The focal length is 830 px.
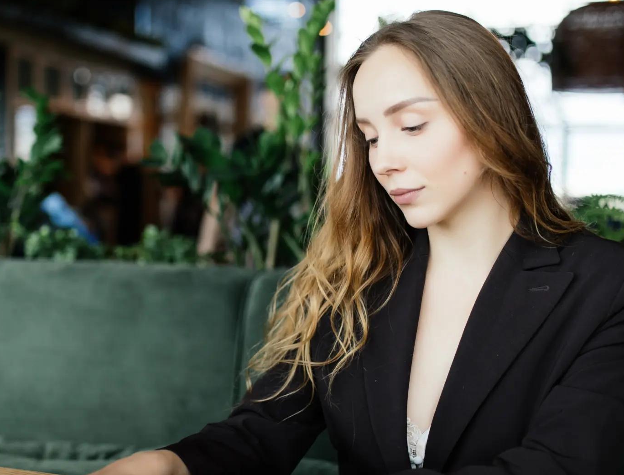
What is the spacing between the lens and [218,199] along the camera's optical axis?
235cm

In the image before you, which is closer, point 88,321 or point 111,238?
point 88,321

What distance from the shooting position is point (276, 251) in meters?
2.35

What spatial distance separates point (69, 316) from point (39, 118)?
0.71 meters

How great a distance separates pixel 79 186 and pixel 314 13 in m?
7.69

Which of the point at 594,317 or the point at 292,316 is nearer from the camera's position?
the point at 594,317

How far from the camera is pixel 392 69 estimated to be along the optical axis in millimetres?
1202

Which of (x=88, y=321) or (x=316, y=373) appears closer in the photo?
(x=316, y=373)

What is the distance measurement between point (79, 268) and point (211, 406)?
1.77ft

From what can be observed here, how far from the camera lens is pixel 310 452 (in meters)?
1.98

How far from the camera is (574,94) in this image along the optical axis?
9423mm

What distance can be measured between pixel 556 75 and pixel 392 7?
224 inches

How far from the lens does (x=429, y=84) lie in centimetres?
119

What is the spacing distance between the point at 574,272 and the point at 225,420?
0.56 meters

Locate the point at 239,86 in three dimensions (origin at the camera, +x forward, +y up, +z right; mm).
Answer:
(12150, 2181, -1056)

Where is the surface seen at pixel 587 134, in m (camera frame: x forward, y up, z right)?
(10.10, 1.23, 3.29)

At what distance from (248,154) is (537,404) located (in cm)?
138

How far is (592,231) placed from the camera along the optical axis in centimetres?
158

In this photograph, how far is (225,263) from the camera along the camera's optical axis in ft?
8.31

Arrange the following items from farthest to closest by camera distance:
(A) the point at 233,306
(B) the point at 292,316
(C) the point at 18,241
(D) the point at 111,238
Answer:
1. (D) the point at 111,238
2. (C) the point at 18,241
3. (A) the point at 233,306
4. (B) the point at 292,316

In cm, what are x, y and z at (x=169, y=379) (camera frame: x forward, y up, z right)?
(205, -35, -35)

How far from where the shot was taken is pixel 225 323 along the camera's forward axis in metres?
2.04

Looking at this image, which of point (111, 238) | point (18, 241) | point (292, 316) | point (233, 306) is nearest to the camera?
point (292, 316)
